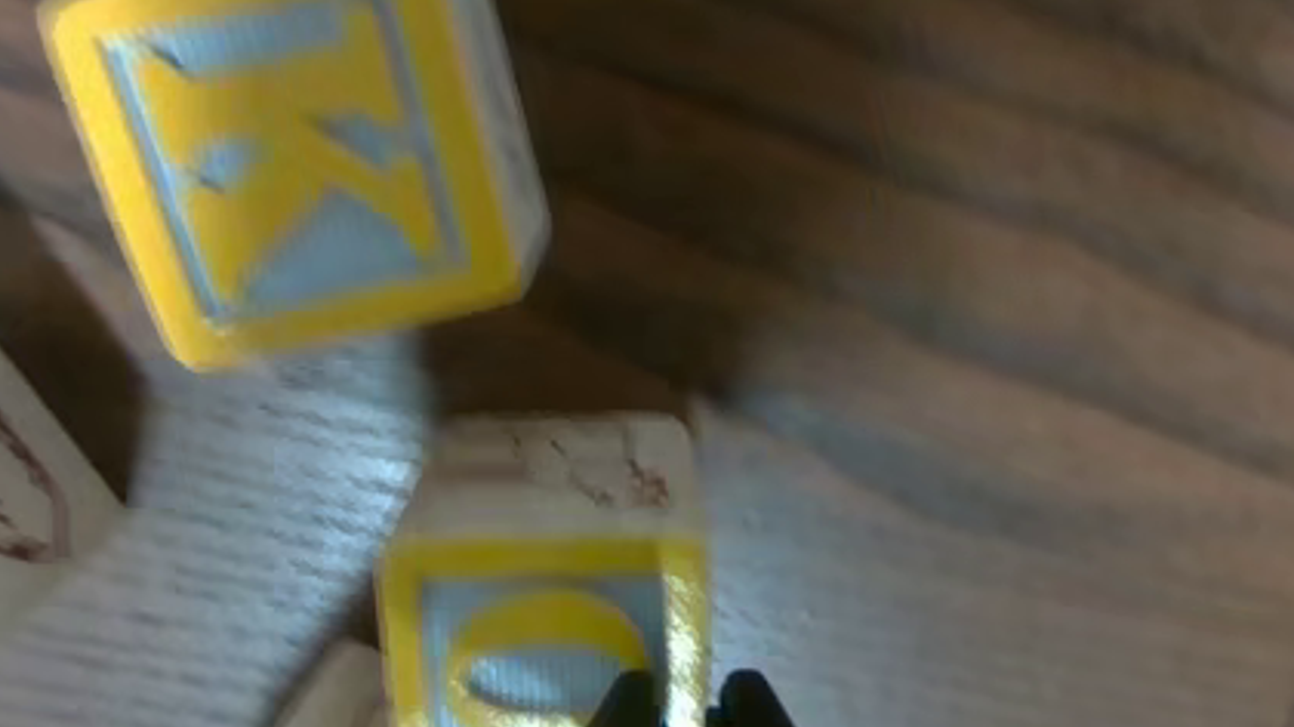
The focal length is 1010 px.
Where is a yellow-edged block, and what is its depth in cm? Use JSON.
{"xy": [549, 562], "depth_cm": 9.0}
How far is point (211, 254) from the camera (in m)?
0.080
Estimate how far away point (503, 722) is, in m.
0.094
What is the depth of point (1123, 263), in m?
0.116
